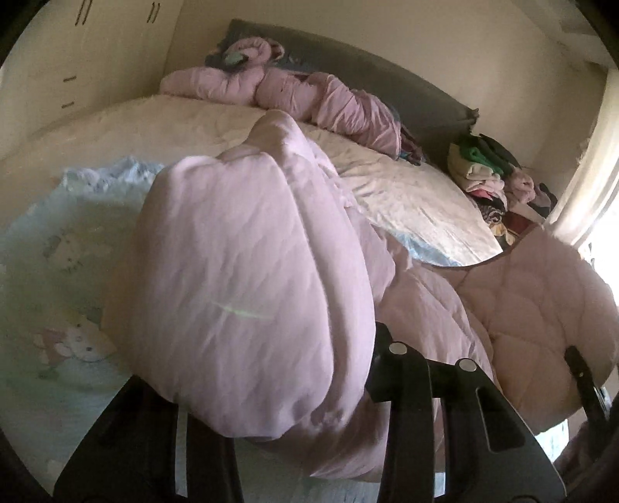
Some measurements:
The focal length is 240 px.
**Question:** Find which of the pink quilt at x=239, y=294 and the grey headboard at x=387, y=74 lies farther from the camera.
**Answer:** the grey headboard

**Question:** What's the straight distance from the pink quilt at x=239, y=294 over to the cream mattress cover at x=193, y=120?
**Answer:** ~906mm

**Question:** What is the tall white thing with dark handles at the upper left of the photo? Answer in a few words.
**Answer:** a white cupboard or wardrobe

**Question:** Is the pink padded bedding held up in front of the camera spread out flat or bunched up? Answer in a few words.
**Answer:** bunched up

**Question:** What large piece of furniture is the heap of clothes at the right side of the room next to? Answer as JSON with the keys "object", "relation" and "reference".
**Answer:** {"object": "heap of clothes", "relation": "next to", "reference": "bed"}

